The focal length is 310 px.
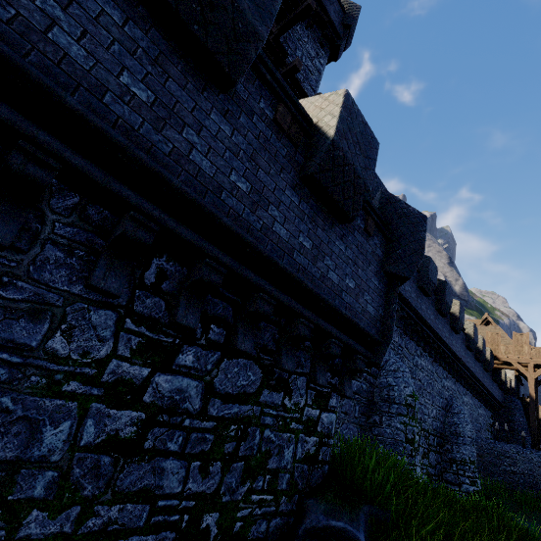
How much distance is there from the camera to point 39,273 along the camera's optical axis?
2.85 metres

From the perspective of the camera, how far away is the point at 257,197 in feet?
14.3

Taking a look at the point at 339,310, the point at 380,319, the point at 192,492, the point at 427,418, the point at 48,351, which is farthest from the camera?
the point at 427,418

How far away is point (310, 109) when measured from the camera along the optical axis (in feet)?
19.4

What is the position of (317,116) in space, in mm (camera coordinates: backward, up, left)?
(-5618, 2700, -813)

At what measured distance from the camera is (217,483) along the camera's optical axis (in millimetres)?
3997

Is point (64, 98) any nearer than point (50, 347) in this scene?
Yes

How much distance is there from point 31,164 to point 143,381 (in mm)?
2352

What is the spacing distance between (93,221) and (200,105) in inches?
72.8

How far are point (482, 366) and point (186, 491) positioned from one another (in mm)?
30002

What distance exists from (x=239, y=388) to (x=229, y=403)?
24cm

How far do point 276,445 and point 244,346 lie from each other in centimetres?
185

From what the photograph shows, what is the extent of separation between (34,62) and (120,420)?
11.0 ft

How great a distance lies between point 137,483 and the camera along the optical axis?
10.8ft

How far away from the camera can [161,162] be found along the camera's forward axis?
3.33m

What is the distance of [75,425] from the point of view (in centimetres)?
293

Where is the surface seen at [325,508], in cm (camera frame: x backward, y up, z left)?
(-469, -365, -85)

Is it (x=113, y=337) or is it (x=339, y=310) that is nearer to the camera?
(x=113, y=337)

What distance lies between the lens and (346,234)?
6.04 m

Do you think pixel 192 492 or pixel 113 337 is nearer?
pixel 113 337

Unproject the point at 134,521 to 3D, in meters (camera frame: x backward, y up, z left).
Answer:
(-3.22, -2.68, 1.45)

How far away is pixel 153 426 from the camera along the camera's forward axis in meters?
3.47

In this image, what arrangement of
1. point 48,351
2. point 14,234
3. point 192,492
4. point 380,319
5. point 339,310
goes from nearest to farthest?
point 14,234 < point 48,351 < point 192,492 < point 339,310 < point 380,319
